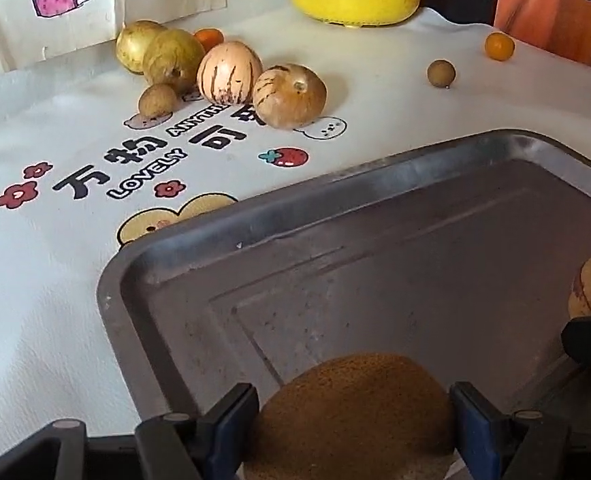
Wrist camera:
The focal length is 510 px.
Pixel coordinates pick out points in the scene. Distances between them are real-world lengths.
The straight-line distance between pixel (472, 389) and pixel (523, 378) is 7.5 centimeters.
The camera is separated from pixel (157, 244) by 23.1 centimeters.
Pixel (472, 389) sits 12.6 centimeters from the camera.
Between pixel (246, 316) and pixel (94, 227), the one that lies farther from the camera is pixel (94, 227).
The estimated distance from pixel (244, 348) to pixel (510, 331) is 11.5 centimeters.
From the lens, pixel (523, 378) is about 18.4 centimeters away.
distance from pixel (246, 316) to pixel (157, 244) is roughly 5.6 centimeters
The distance from the camera to pixel (510, 331) comes out to 20.5 centimeters.
